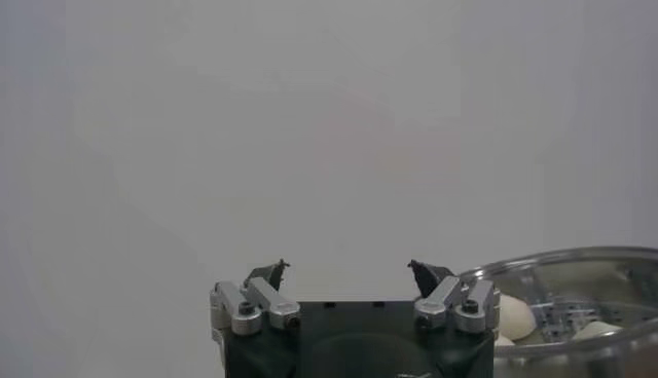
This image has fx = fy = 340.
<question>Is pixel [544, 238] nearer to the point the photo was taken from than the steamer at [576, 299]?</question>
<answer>No</answer>
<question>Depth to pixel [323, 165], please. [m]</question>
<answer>Approx. 0.656 meters</answer>
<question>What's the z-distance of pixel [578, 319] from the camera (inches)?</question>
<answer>Approx. 16.8 inches</answer>
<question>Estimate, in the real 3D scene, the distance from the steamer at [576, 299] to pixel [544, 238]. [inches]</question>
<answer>Approx. 9.2 inches</answer>
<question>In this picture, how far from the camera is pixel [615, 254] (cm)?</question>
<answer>Approx. 42.2 centimeters</answer>
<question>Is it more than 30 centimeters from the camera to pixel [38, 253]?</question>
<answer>Yes</answer>
